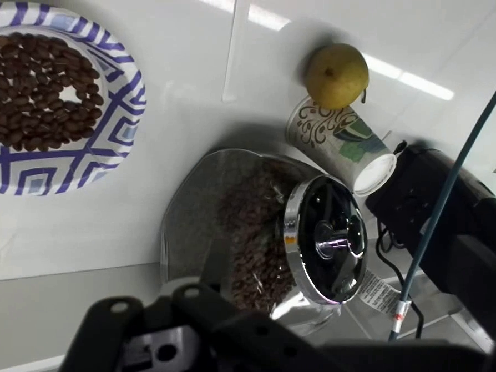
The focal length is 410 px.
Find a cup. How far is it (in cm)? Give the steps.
Location: (329, 134)
Edge pixels: (297, 107), (388, 178)
Span in pixels = √((388 − 297)² + (178 − 107)²) = 115 px
Physical span ≈ 13.2 cm
Distance = focal length × physical span / span in pixels = 410 × 13.2 / 115 = 47.1 cm
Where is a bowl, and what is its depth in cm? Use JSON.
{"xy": [6, 171], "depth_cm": 31.3}
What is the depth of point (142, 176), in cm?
42.1
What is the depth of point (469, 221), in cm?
59.5
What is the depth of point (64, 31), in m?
0.271
